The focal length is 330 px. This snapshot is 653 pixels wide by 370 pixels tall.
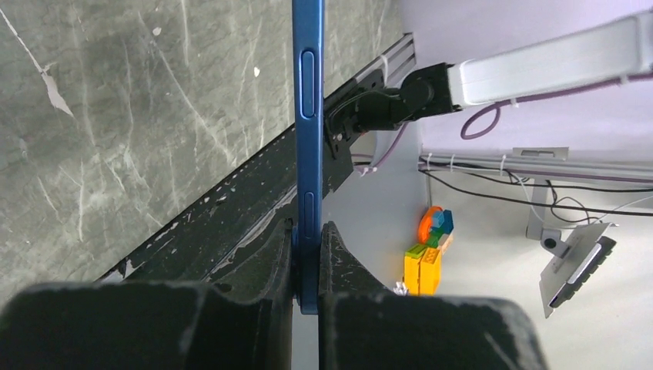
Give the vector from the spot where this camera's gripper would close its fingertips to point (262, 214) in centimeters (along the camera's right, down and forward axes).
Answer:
(-6.3, 1.3, 21.7)

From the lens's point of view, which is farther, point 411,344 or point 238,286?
point 238,286

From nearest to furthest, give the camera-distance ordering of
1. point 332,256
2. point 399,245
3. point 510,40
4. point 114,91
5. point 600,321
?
point 332,256, point 114,91, point 510,40, point 399,245, point 600,321

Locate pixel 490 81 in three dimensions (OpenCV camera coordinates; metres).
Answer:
(0.192, -0.123, 0.383)

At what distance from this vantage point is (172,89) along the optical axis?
0.872 ft

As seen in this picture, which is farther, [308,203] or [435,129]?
[435,129]

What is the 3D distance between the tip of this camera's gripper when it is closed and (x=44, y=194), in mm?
176

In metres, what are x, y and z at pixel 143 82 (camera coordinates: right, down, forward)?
(-0.136, -0.078, 0.246)

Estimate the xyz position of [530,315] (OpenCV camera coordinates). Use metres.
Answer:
(0.757, 0.476, 1.219)

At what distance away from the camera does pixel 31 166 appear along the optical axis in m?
0.196

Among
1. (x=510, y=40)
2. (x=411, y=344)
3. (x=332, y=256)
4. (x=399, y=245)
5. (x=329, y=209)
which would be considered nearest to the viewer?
(x=411, y=344)

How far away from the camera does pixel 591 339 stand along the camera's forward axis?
113.5 cm

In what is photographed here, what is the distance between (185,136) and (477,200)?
0.931 meters

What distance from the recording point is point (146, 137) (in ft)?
0.828

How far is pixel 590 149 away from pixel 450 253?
2.058 feet

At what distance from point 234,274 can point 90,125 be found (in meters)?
0.201

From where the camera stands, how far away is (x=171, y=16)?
0.849 ft

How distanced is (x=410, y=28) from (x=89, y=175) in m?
0.655

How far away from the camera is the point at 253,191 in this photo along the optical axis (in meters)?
0.353

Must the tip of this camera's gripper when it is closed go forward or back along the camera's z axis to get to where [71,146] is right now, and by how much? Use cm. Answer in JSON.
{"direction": "forward", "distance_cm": 6.3}

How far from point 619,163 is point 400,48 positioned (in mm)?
483

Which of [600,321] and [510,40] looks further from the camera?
[600,321]

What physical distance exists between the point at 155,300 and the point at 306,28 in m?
0.078

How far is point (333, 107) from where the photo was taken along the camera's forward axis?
18.29 inches

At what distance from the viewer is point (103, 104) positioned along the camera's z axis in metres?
0.225

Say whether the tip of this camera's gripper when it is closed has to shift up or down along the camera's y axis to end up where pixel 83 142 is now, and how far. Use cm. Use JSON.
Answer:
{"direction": "up", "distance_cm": 4.7}

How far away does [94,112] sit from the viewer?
221 millimetres
